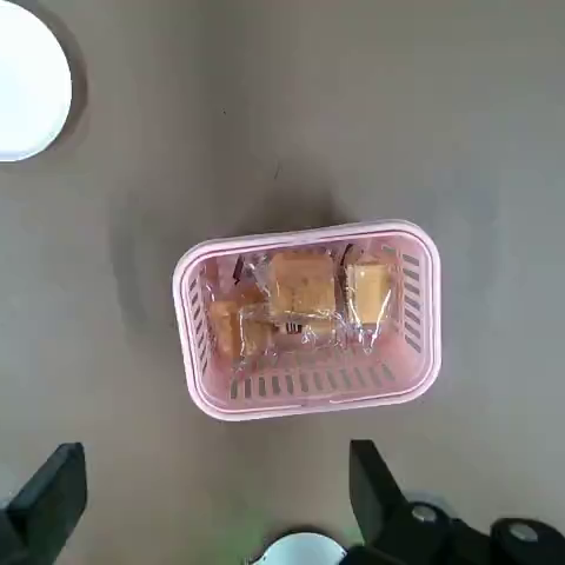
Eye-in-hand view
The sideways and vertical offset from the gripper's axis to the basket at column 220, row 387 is 2.3 cm to the left and 11.1 cm down.
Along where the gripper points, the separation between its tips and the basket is 37.2 cm.
